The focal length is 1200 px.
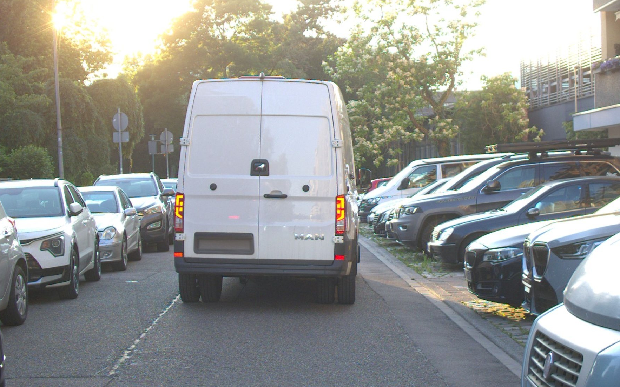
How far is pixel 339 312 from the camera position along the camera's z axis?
13.5 meters

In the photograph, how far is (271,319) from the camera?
1270cm

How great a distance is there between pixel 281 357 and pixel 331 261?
2.99 meters

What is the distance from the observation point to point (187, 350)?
10459mm

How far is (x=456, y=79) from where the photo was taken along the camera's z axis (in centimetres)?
6388

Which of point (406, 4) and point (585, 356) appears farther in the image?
point (406, 4)

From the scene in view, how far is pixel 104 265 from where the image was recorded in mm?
17401

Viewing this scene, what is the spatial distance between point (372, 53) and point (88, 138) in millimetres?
24489

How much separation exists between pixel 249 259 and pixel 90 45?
6736 centimetres

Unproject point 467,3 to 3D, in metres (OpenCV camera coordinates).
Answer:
(8.72, -10.49, 66.83)

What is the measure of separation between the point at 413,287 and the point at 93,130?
31.7 m

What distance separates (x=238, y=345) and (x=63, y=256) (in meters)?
4.51

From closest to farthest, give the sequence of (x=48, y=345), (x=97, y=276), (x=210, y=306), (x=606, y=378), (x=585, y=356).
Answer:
(x=606, y=378) → (x=585, y=356) → (x=48, y=345) → (x=210, y=306) → (x=97, y=276)

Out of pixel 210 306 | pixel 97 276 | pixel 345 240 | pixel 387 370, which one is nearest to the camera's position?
pixel 387 370

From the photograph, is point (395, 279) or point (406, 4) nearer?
point (395, 279)

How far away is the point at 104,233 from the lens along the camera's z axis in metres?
17.4

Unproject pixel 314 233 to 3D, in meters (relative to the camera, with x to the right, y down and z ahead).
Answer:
(0.05, 0.43, 12.97)

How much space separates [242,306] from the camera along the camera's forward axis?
13.9 meters

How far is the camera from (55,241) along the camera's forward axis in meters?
14.5

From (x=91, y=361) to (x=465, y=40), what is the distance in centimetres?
5556

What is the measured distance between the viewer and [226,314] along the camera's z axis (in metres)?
13.2

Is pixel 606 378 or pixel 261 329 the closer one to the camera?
pixel 606 378

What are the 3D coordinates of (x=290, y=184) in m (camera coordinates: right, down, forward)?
(-0.21, -0.10, 12.94)
